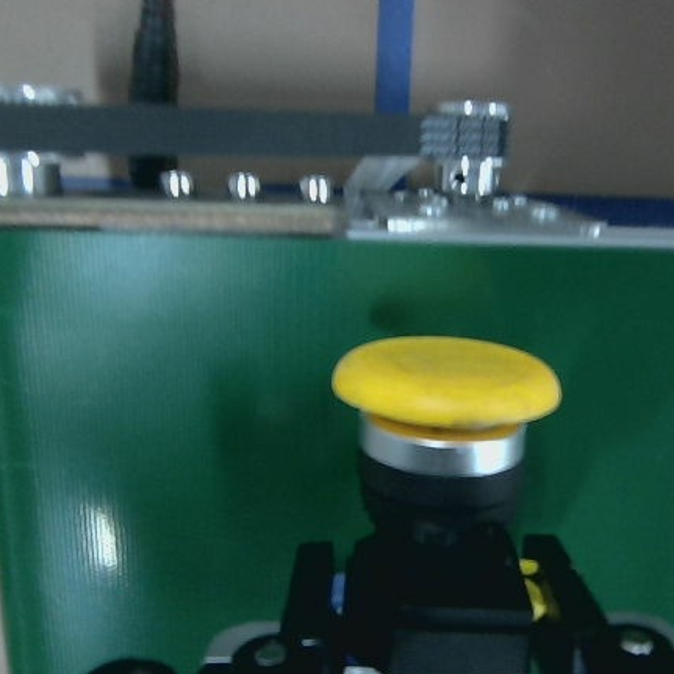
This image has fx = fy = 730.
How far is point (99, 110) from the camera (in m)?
0.14
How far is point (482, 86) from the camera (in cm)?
21.0
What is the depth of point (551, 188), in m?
0.22
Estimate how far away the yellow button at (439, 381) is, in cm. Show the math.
Physical size ≈ 4.3 cm
Opposite edges: (334, 374), (558, 391)
Size in the image = sqrt((558 - 334)^2 + (391 - 374)^2) = 225 px
Distance from the camera = focal length * physical size / size in the image = 730 * 4.3 / 225 = 14.0 cm
